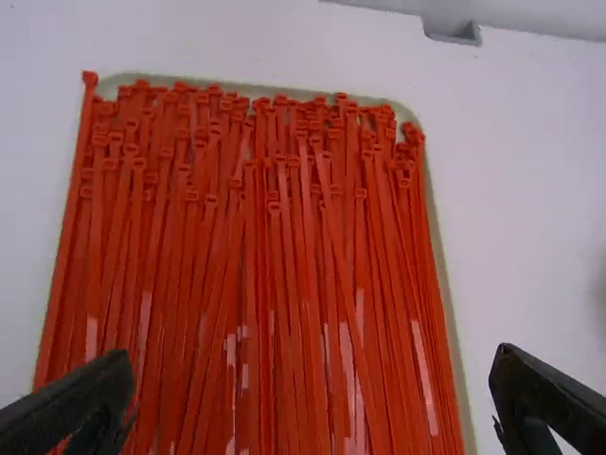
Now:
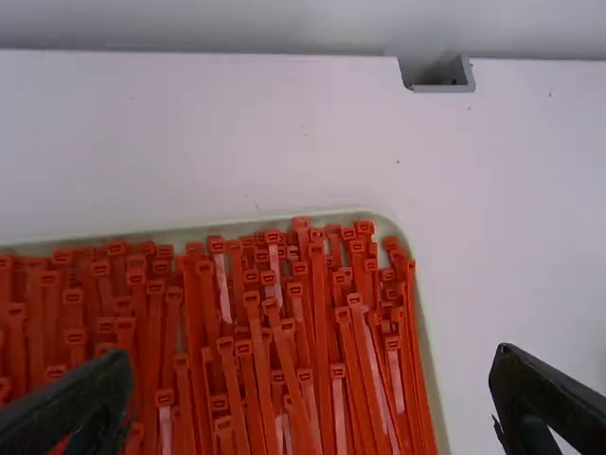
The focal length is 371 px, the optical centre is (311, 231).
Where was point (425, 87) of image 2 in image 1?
[440, 37]
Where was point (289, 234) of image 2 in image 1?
[331, 106]
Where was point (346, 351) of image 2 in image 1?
[368, 182]
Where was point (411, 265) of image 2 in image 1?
[422, 138]
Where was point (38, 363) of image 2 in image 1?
[156, 144]
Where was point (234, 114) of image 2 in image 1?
[298, 33]
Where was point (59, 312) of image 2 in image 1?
[173, 118]
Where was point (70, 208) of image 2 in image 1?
[184, 68]
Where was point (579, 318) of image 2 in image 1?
[563, 214]
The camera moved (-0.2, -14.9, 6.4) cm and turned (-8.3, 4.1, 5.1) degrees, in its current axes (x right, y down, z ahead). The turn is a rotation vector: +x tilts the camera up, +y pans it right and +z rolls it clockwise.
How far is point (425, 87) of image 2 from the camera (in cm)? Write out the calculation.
Match in image 1: (440, 37)
Lens distortion: small
With the camera's turn undone = (440, 37) rotated by (8.3, -4.1, -5.1) degrees = (400, -43)
Shift in y = -43 − 87 = -130 px
Pixels from centre = -43 − 231 = -274 px
Depth = (focal length × move down − pixels from centre × move ahead) / shift = (371 × (-14.9) − (-274) × 6.4) / (-130) = (-5527.9 − (-1753.6)) / (-130) = -3774.3 / (-130) = 29.0 cm
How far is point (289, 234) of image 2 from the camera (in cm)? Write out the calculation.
Match in image 1: (331, 106)
Lens distortion: small
With the camera's turn undone = (331, 106) rotated by (8.3, -4.1, -5.1) degrees = (290, 43)
Shift in y = 43 − 234 = -191 px
Pixels from centre = 43 − 231 = -188 px
Depth = (focal length × move down − pixels from centre × move ahead) / shift = (371 × (-14.9) − (-188) × 6.4) / (-191) = (-5527.9 − (-1203.2)) / (-191) = -4324.7 / (-191) = 22.6 cm
